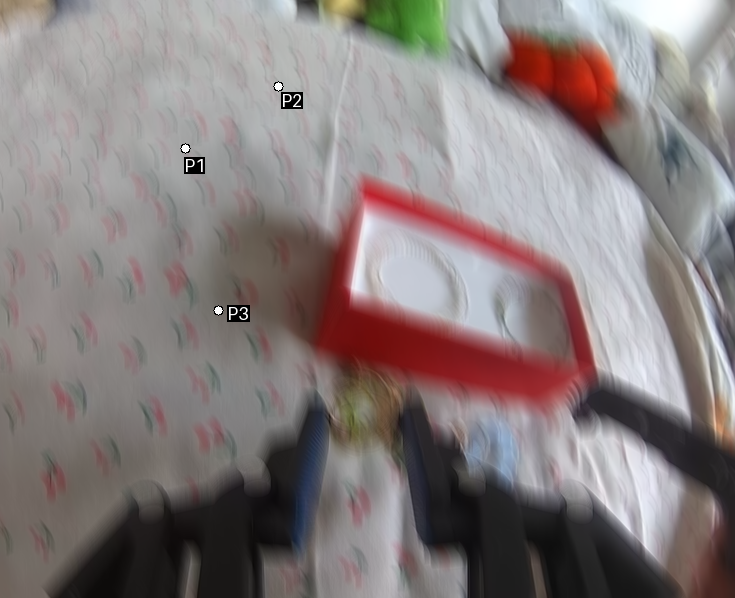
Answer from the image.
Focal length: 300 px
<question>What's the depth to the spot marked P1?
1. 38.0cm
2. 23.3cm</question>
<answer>2</answer>
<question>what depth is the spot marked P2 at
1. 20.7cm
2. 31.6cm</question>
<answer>2</answer>
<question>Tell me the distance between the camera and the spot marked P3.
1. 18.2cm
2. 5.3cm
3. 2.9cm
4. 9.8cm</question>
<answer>1</answer>
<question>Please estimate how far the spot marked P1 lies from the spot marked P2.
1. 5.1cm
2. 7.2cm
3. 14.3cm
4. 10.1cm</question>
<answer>3</answer>
